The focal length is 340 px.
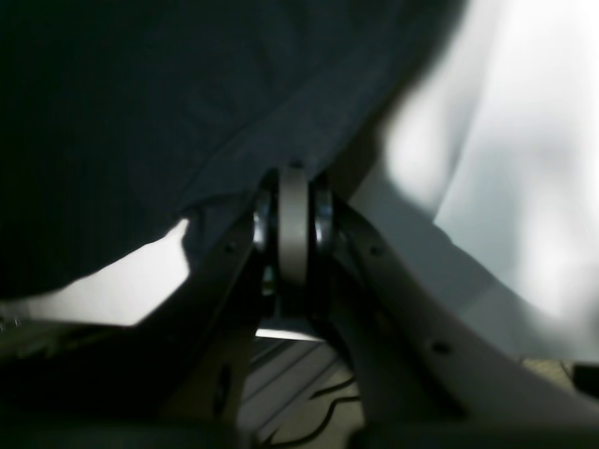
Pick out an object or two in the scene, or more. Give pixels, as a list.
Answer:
- cloth (151, 113)

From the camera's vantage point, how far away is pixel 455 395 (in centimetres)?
4.9

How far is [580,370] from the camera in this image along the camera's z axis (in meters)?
0.653

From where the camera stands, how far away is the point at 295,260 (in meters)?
0.094

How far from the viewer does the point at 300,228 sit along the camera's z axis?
94 millimetres
